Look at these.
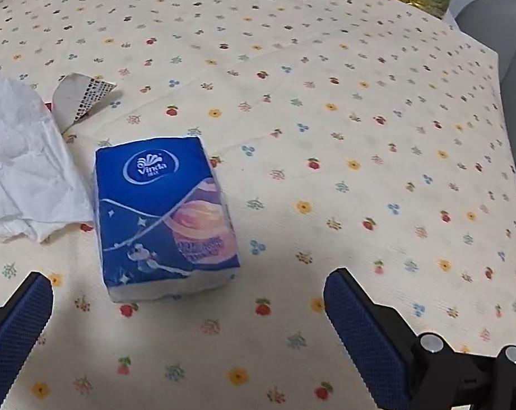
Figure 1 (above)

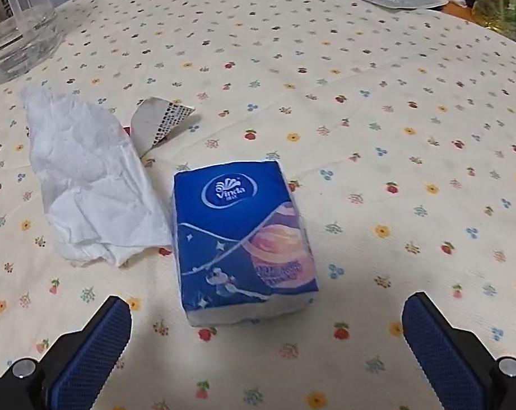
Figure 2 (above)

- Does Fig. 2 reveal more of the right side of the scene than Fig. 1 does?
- no
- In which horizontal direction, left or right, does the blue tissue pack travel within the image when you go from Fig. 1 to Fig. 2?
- right
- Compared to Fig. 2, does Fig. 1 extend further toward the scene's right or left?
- right
